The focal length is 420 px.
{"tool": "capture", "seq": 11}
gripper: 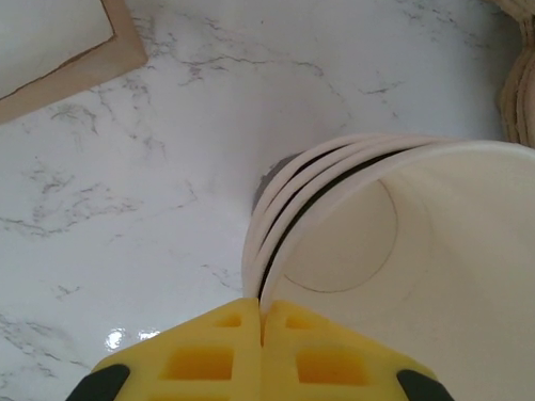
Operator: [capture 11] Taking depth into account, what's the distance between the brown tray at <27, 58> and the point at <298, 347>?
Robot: Around 8.1 inches
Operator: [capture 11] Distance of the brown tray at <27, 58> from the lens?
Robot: Around 8.0 inches
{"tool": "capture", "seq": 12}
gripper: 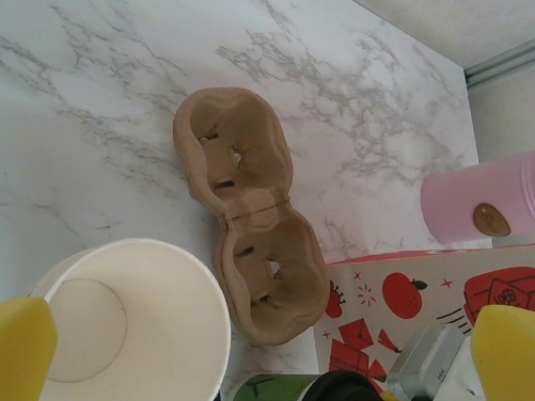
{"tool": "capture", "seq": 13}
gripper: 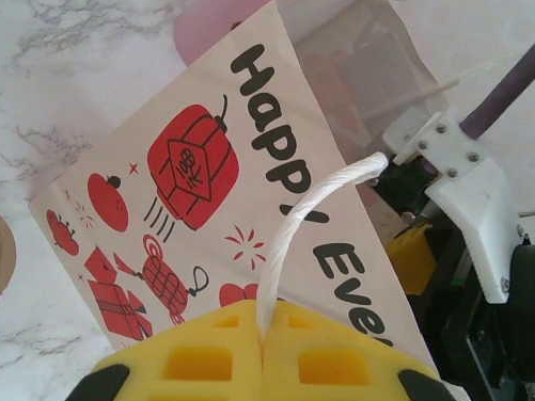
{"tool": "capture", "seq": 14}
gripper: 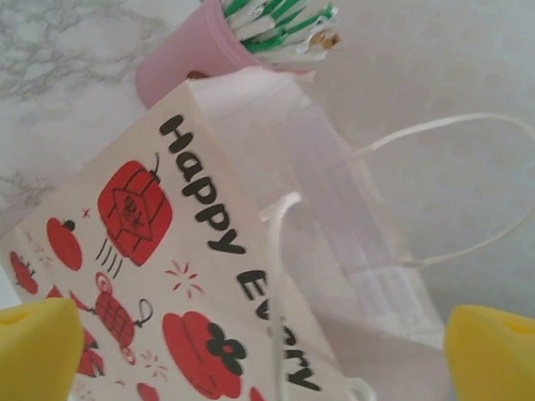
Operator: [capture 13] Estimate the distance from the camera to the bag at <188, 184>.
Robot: Around 7.6 inches
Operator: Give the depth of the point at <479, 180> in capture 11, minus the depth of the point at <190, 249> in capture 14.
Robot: -3.3 inches
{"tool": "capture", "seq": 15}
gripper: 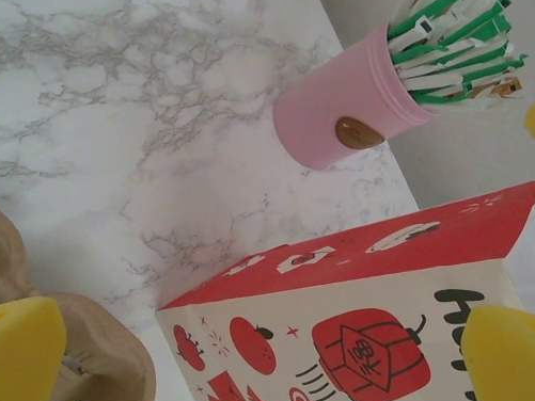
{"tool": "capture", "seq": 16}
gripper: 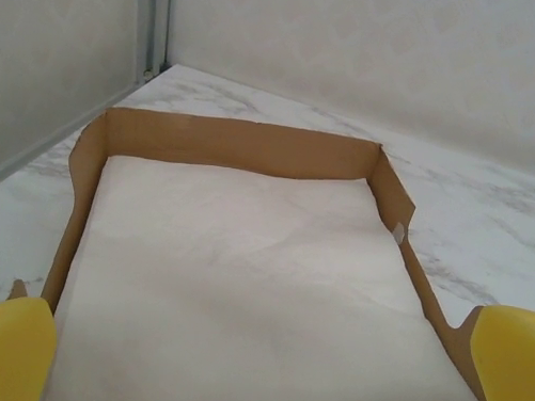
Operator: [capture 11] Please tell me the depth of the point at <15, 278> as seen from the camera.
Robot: Around 9.4 inches
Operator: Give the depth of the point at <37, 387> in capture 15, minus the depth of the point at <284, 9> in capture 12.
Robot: -16.3 inches
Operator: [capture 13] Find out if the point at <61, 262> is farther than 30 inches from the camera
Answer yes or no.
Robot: No
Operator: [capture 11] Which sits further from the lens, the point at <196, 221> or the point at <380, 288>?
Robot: The point at <196, 221>
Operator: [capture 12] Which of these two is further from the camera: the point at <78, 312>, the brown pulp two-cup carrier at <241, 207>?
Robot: The brown pulp two-cup carrier at <241, 207>
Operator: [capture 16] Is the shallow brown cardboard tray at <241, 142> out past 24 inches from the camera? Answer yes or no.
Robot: No
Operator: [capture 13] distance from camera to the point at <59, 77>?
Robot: Around 14.1 inches
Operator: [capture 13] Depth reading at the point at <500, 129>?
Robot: Around 22.2 inches
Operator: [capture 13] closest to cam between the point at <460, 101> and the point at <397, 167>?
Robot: The point at <397, 167>
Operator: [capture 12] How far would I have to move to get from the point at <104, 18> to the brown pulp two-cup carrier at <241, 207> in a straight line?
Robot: Around 7.9 inches
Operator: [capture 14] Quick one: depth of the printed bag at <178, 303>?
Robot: Around 8.6 inches
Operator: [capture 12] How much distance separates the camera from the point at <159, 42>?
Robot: Around 14.9 inches
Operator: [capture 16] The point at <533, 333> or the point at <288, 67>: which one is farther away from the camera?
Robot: The point at <288, 67>
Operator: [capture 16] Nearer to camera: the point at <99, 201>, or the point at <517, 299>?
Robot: The point at <99, 201>
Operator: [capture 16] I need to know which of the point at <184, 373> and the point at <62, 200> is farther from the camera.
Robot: The point at <62, 200>
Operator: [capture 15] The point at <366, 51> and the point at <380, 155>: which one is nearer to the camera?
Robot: The point at <366, 51>
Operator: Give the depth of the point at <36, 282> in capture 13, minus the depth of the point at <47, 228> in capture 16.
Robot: 1.7 inches
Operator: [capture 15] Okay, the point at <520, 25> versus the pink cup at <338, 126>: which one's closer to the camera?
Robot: The pink cup at <338, 126>
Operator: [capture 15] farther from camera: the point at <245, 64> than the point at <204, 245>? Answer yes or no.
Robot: Yes
